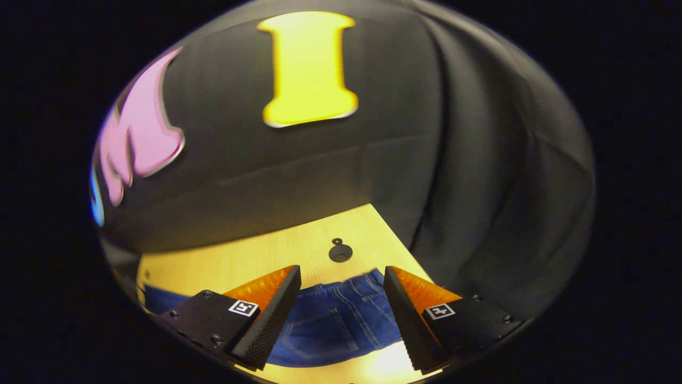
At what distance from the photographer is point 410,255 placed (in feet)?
1.14

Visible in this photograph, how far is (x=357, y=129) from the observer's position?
31.7 centimetres

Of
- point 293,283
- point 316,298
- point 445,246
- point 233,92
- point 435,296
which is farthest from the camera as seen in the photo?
point 445,246

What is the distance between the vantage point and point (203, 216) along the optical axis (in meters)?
0.30

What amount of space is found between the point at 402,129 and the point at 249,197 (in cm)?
38.6

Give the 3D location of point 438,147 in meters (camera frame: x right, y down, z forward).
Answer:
(0.301, -0.172, 0.452)

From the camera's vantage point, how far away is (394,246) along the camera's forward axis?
1.229 ft

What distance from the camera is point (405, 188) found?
506 mm

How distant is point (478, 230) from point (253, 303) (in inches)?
26.38

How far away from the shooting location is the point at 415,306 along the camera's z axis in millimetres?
72

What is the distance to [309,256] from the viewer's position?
361 millimetres

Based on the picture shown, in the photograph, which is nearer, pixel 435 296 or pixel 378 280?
pixel 435 296

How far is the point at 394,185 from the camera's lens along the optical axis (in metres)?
0.48

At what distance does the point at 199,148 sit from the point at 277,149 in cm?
15.0

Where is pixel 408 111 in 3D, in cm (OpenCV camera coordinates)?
(15.7, -22.6, 33.4)

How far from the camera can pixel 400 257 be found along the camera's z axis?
0.34 m

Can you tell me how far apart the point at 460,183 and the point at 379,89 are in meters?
0.42

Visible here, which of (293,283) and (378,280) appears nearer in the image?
(293,283)

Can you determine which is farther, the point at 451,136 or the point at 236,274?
the point at 451,136

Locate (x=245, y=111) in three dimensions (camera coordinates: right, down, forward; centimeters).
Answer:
(-15.4, -15.3, 21.0)

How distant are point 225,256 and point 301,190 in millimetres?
290

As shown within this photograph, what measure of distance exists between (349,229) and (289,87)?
38.2 cm

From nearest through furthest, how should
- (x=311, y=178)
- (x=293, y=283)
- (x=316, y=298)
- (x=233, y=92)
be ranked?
(x=293, y=283) → (x=233, y=92) → (x=316, y=298) → (x=311, y=178)
